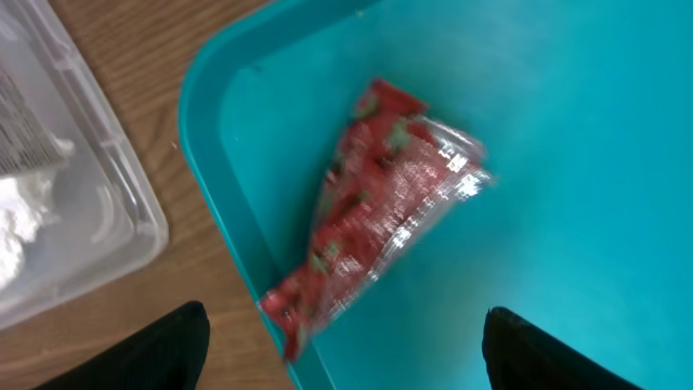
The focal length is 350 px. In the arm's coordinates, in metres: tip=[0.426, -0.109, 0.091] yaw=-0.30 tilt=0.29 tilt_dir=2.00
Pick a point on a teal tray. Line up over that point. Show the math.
Teal tray: pixel (561, 75)
Spot straight below the gripper: (373, 242)
Offset right in the picture ≈ 0.076 m
Offset up in the picture ≈ 0.072 m
Picture right, in the arm's axes = (cos(yaw), sin(yaw)) = (cos(-0.30), sin(-0.30)) = (0.955, -0.296)
Picture up, in the arm's axes = (-sin(yaw), cos(yaw)) = (0.296, 0.955)
Move = offset right × picture right + offset up × picture up = 0.076 × (0.955, -0.296) + 0.072 × (0.296, 0.955) = (0.094, 0.046) m
Goal = tip + move = (0.426, -0.109) + (0.094, 0.046) = (0.520, -0.063) m
Distance to move = √(0.094² + 0.046²) = 0.105 m
Lined up before the move (within 0.02 m)? 0.105 ≥ 0.02, so no
